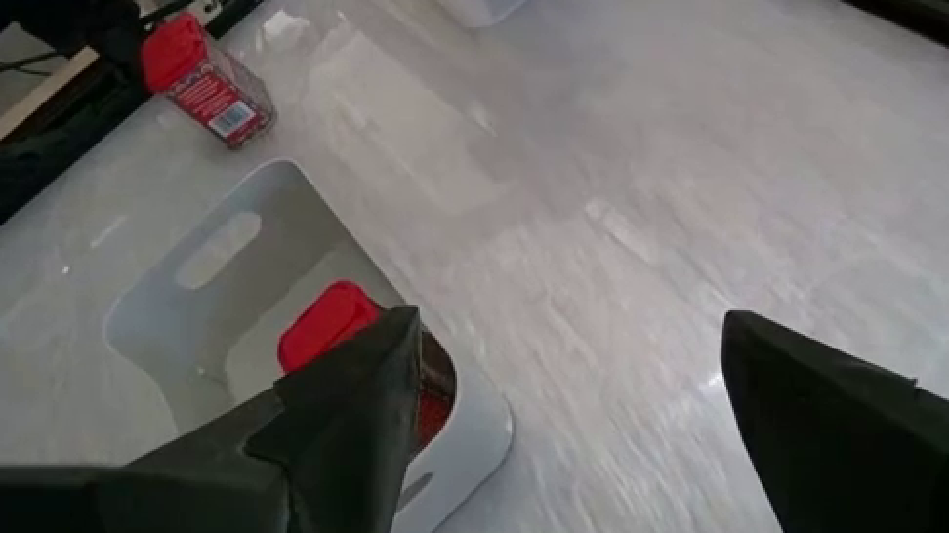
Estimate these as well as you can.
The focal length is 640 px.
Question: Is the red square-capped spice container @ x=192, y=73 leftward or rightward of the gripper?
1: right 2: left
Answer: 2

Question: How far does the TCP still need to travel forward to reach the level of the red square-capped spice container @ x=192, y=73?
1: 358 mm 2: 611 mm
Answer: 1

